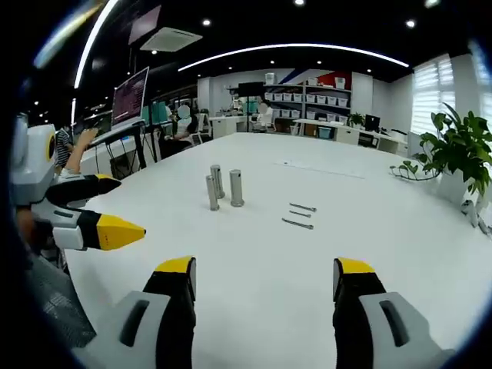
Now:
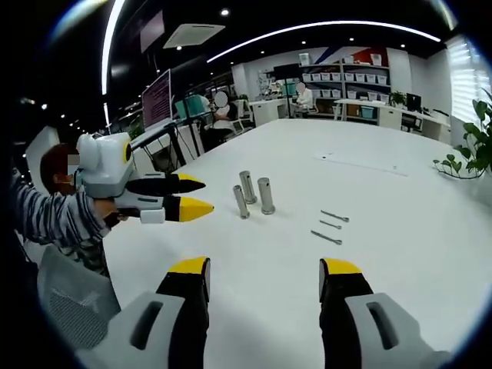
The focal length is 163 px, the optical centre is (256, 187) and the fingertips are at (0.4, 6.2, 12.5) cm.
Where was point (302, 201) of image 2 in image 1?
[270, 196]
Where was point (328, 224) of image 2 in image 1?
[298, 213]
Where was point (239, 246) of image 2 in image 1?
[212, 234]
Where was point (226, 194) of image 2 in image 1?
[194, 191]
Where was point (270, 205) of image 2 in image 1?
[239, 199]
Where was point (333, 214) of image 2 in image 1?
[301, 206]
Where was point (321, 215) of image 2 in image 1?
[290, 207]
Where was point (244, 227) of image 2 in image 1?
[215, 219]
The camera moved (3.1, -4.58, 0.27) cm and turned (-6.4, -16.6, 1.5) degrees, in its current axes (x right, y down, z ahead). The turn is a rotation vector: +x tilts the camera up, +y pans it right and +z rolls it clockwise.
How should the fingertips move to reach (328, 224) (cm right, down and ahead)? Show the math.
In image 1: (298, 213)
Lens distortion: too large to triangulate
Depth by eye ~ 23.9 cm
Right of the camera ~ 11.7 cm
Down from the camera ~ 5.9 cm
From the fingertips = (right, down, depth) - fingertips = (11.7, 5.9, 23.9) - (0.4, 6.2, 12.5) = (11.3, -0.3, 11.4) cm
Would closing now pinch that exact spot? no
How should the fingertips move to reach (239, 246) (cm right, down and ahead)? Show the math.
In image 1: (212, 234)
Lens distortion: small
With the camera's turn undone = (212, 234) rotated by (6.4, 16.6, -1.5) degrees = (262, 214)
Disparity in y = 214 - 246 = -32 px
Pixels from centre = 214 - 187 = 27 px
Depth = (focal length * move down - pixels from centre * move ahead) / disparity = (163 * (-4.58) - 27 * 0.27) / (-32) = (-746.54 - 7.29) / (-32) = -753.83 / (-32) = 23.6 cm
Right of the camera ~ -2.5 cm
Down from the camera ~ 8.9 cm
From the fingertips = (right, down, depth) - fingertips = (-2.5, 8.9, 23.6) - (0.4, 6.2, 12.5) = (-2.9, 2.7, 11.1) cm
Would closing now pinch that exact spot? no
